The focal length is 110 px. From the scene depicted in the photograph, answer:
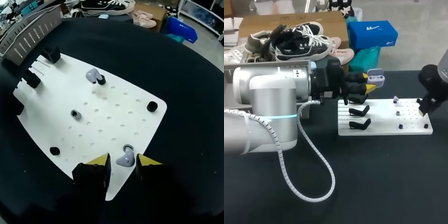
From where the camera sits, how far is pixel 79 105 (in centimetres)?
15.3

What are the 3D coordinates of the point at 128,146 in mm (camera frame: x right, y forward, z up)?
(19, 125, -41)

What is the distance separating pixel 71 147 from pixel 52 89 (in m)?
0.103

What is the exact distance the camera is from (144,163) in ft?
0.292

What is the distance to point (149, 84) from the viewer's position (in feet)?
0.521

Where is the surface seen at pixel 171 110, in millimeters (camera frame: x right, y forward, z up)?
(86, 143, 3)

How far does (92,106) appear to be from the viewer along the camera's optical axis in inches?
5.91

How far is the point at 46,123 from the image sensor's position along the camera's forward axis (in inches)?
5.96

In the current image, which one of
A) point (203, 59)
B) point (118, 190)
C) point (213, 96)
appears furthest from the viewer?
point (203, 59)

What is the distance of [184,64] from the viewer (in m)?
0.166

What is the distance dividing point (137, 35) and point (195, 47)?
1.744m

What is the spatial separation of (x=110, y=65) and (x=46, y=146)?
167 millimetres

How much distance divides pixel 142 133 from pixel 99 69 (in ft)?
0.384

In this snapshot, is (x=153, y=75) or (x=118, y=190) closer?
(x=118, y=190)

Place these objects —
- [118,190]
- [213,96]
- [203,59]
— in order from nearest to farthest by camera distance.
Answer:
[118,190]
[213,96]
[203,59]

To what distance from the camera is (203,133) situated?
0.414ft

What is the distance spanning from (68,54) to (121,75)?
13.1 cm

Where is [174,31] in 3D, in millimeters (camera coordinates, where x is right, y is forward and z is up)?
(583, 745, 805)

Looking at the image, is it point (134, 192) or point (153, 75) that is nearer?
point (134, 192)

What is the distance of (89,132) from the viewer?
0.460 feet

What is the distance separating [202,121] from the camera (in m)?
0.132

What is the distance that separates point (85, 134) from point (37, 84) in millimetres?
137
